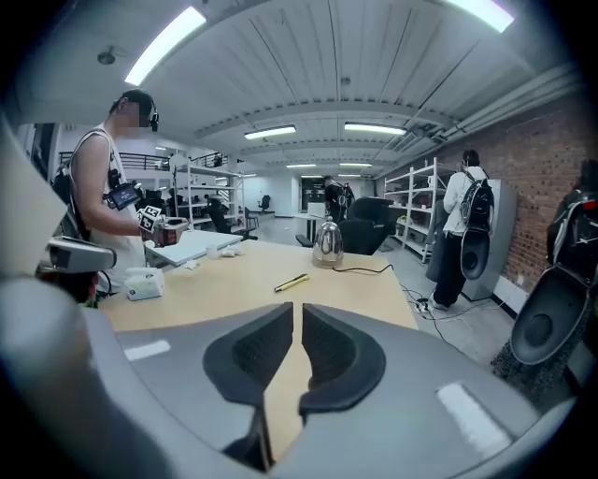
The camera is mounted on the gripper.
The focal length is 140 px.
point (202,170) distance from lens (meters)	2.8
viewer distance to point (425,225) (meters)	2.7
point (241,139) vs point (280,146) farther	point (280,146)
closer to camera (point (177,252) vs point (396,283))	point (396,283)
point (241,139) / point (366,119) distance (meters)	3.3
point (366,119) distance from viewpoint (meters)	2.3
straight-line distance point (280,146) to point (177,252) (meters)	4.5
